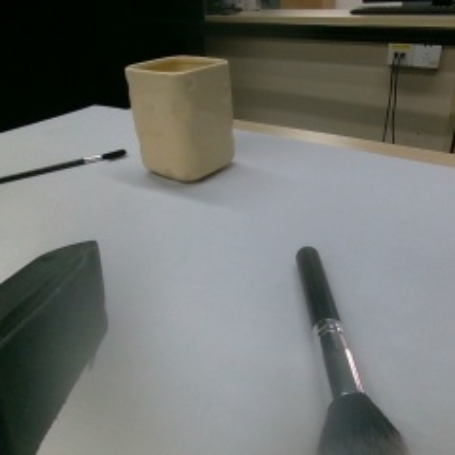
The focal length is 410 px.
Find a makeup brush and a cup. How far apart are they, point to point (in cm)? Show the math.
Makeup brush: at (361, 433), depth ≈ 15.6 cm
Cup: at (179, 86), depth ≈ 36.3 cm
Difference across the image ≈ 23.2 cm
Depth difference = 36.3 − 15.6 = 20.7 cm
Total distance = √(difference across the image² + depth difference²) = √(23.2² + 20.7²) = 31.1 cm
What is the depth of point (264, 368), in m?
0.215
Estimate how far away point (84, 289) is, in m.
0.079
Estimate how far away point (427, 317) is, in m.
0.243
